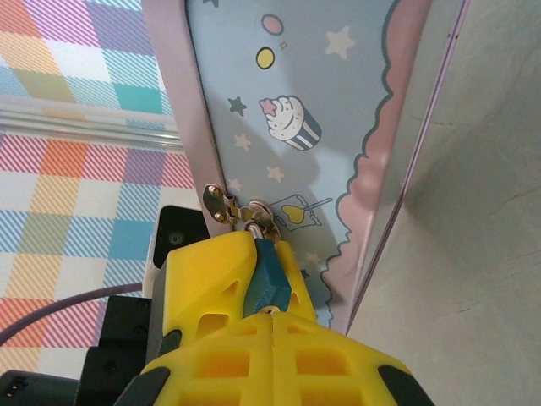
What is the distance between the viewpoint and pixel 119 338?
0.148 meters

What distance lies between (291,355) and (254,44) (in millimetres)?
76

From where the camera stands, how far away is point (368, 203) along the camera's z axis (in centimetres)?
10.1

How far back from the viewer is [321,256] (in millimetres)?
131

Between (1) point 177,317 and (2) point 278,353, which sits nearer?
(2) point 278,353

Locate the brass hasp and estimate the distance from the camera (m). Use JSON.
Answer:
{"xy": [221, 203], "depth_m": 0.137}

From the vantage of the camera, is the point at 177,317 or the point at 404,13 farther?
the point at 177,317

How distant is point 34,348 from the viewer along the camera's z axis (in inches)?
24.64

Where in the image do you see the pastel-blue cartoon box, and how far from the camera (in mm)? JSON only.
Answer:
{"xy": [338, 127], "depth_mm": 91}

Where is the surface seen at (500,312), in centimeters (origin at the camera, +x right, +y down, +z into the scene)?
(11.3, 5.2, 15.9)

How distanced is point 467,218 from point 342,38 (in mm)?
151

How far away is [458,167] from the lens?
0.194m

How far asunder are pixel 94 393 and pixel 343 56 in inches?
6.01

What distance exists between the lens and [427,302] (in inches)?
8.26

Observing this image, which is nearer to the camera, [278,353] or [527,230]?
[278,353]

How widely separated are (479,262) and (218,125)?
0.153 metres

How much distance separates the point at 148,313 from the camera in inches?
6.32

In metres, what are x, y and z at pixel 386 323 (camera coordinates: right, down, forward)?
(0.092, 0.091, 0.252)

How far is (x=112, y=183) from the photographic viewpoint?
2.490 ft

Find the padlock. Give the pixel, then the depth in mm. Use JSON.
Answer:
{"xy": [269, 272], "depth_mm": 105}
